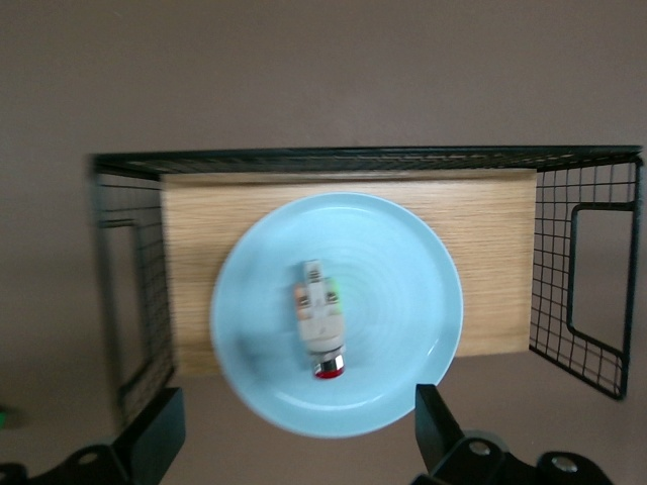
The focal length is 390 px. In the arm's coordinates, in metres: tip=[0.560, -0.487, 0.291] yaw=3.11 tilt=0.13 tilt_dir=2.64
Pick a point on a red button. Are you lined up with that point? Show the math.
Red button: at (322, 327)
Going straight down, the gripper lands at: (293, 307)
Error right in the picture ≈ 0.019 m
Error up in the picture ≈ -0.008 m
Picture right, in the arm's axes = (cos(yaw), sin(yaw)) = (cos(3.11), sin(3.11)) = (-1.000, 0.032)
Picture up, in the arm's axes = (-sin(yaw), cos(yaw)) = (-0.032, -1.000)
Move = error right × picture right + error up × picture up = 0.019 × (-1.000, 0.032) + (-0.008) × (-0.032, -1.000) = (-0.019, 0.009) m
Goal = tip + move = (0.560, -0.487) + (-0.019, 0.009) = (0.541, -0.478) m
Length of the move = √((-0.019)² + 0.009²) = 0.021 m
Lined up (within 0.02 m)? 0.021 ≥ 0.02, so no
